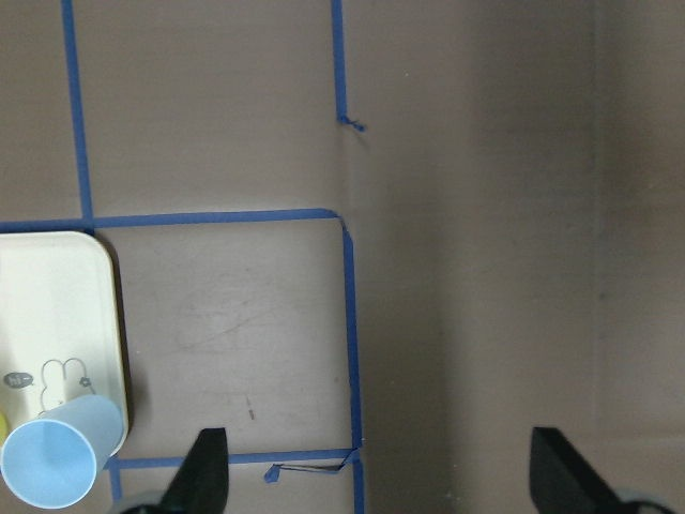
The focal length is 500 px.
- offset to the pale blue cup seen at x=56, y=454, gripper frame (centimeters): left by 26, down by 13, forward by 24
